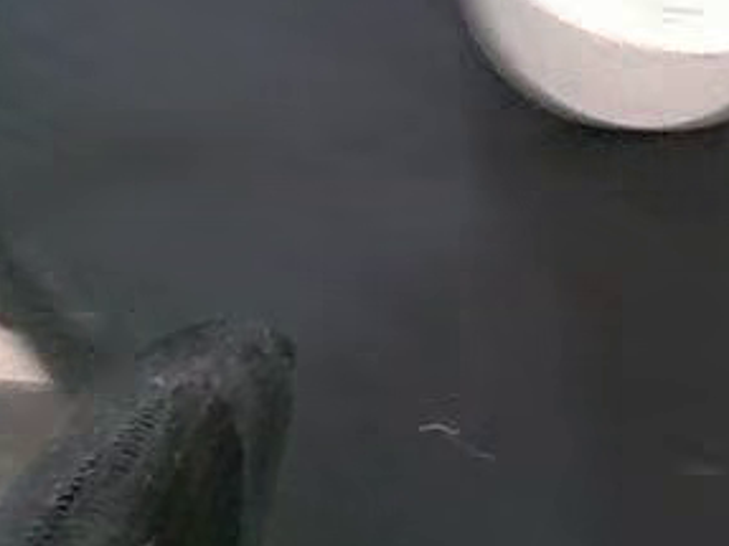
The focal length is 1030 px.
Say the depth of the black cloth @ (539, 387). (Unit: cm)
About 17.6 cm.
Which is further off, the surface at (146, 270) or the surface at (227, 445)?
I'd go with the surface at (146, 270).
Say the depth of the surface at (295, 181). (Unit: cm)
The camera is 18.4 cm from the surface at (295, 181).
